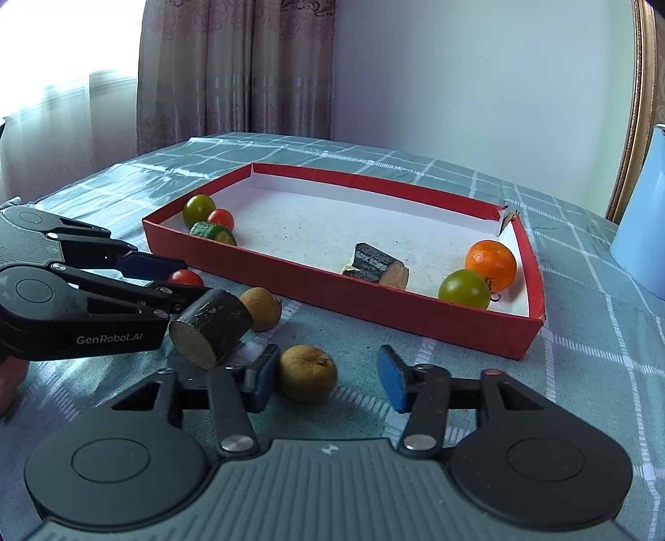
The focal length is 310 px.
How far is the red tray at pixel (x=374, y=298) from me, looking through this camera?
A. 28 cm
B. 19 cm
B. 19 cm
What's the depth of the point at (x=438, y=199) in this frame?
A. 32 cm
B. 16 cm
A. 32 cm
Of the two, the brown longan at pixel (x=308, y=373) and the point at (x=116, y=198), which one is farther back?
A. the brown longan at pixel (x=308, y=373)
B. the point at (x=116, y=198)
B. the point at (x=116, y=198)
Pick the nearer of the point at (x=94, y=450) and the point at (x=119, y=264).
A. the point at (x=119, y=264)
B. the point at (x=94, y=450)
B. the point at (x=94, y=450)
Which one is more distant from the lens: the point at (x=530, y=361) or the point at (x=88, y=306)?
A. the point at (x=530, y=361)
B. the point at (x=88, y=306)
A. the point at (x=530, y=361)
Give the depth of the point at (x=349, y=338) relative to the camera.
A. 28 cm
B. 19 cm
B. 19 cm
What distance separates the brown longan at pixel (x=308, y=373) from the point at (x=530, y=361)?
A. 15 cm
B. 72 cm
C. 33 cm
D. 7 cm
A. 15 cm
Judging from the image, how far is the point at (x=88, y=306) from the red tray at pixel (x=374, y=298)?
A. 9 cm
B. 15 cm
B. 15 cm
